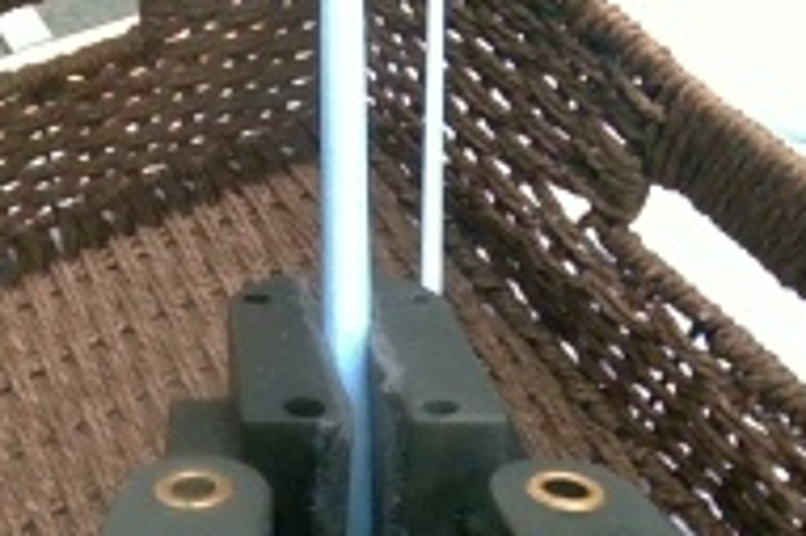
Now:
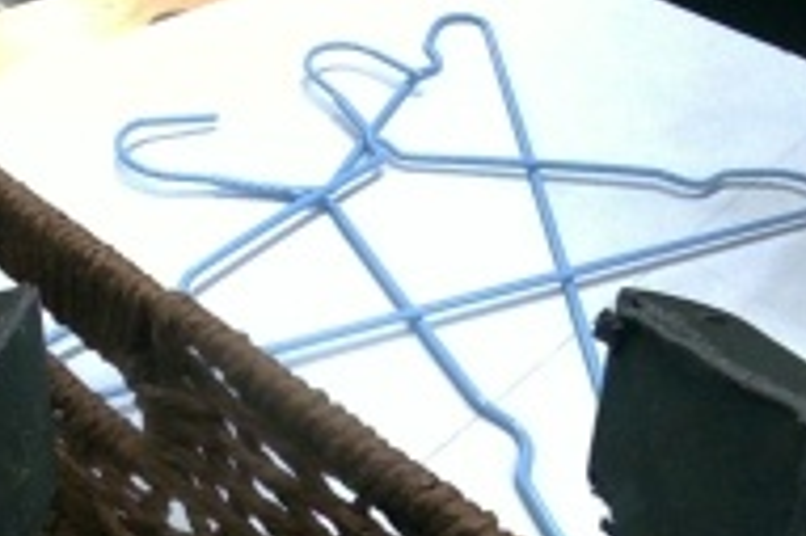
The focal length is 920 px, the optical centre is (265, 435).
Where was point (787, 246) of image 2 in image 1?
out of view
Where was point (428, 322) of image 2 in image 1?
out of view
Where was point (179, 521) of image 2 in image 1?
out of view
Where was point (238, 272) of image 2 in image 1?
hidden
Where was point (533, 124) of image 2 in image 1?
out of view
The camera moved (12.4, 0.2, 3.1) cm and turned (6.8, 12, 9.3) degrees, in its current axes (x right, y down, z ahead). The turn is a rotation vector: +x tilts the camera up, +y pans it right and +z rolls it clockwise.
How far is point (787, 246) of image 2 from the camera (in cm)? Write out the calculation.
Same point in image 1: out of view, so can't triangulate
Depth by eye ≈ 42.0 cm
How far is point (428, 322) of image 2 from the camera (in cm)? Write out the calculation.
Same point in image 1: out of view, so can't triangulate
Depth by eye ≈ 36.2 cm
